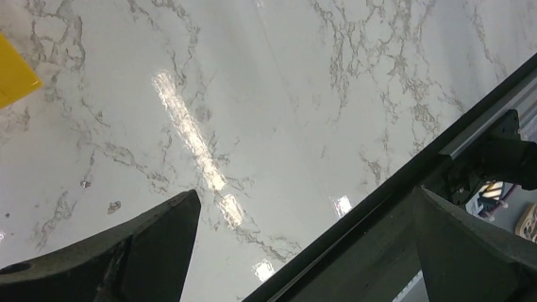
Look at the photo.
- How far does the yellow block sit to either side of the jaws (cm)?
- Left by 13.4 cm.
- Depth of the yellow block from the viewer (cm)?
- Approximately 17.2 cm.
